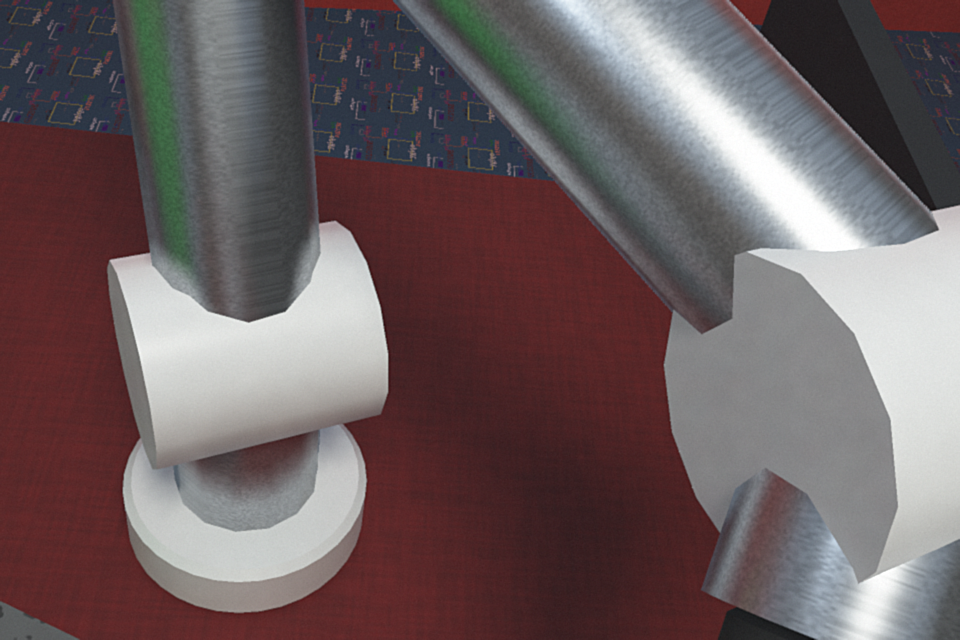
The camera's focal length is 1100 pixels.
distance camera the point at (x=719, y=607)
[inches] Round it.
around 22 in
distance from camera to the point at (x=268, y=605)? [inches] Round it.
around 20 in
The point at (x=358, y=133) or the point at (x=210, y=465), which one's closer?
the point at (x=210, y=465)
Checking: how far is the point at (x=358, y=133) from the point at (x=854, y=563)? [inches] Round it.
around 83 in
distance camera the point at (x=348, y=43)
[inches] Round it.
around 100 in
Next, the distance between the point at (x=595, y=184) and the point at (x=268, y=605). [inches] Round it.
around 12 in
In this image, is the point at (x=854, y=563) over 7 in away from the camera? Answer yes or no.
yes
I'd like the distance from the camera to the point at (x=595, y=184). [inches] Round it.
around 11 in
